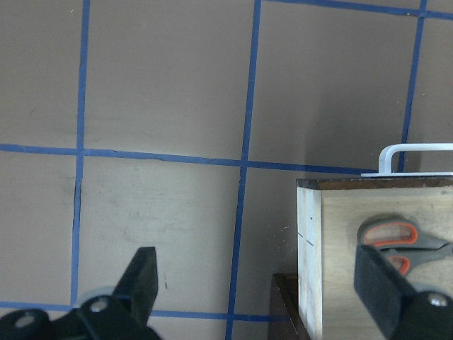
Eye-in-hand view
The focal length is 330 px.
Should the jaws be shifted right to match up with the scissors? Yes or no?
yes
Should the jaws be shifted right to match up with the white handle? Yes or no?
yes
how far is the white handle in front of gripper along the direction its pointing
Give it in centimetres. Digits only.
20.2
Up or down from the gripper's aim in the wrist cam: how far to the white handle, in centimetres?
up 1.3
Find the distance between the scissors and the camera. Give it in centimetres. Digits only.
39.2
